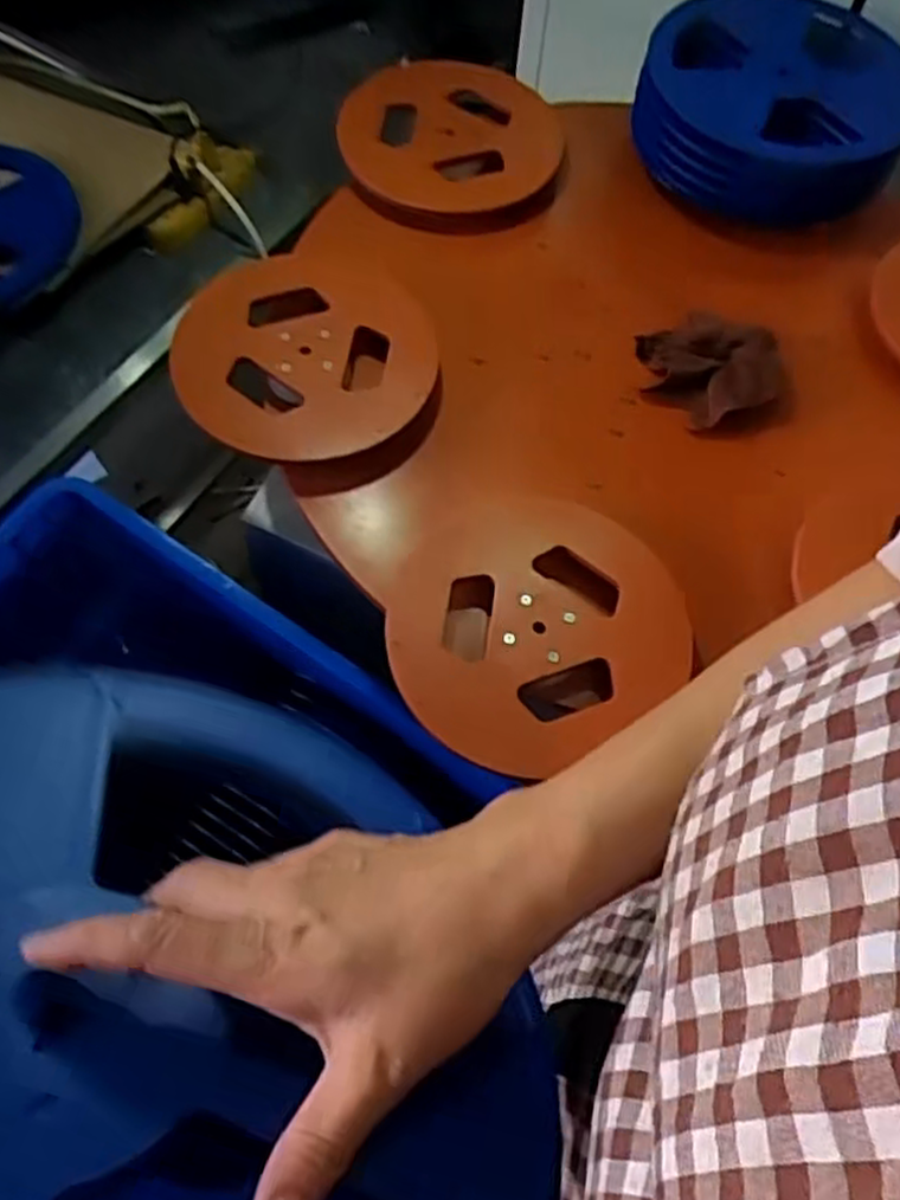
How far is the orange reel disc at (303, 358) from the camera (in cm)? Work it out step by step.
Endpoints: (168, 358), (439, 358)
Physical size ≈ 27.8 cm
Apparent size = 439 − 168 = 271 px
Focal length ≈ 900 px
Distance from the camera = focal length × physical size / apparent size = 900 × 27.8 / 271 = 92.3 cm
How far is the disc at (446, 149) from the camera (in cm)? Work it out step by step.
Endpoints: (336, 139), (564, 139)
Physical size ≈ 27.0 cm
Apparent size = 564 − 336 = 228 px
Distance from the camera = focal length × physical size / apparent size = 900 × 27.0 / 228 = 106.6 cm
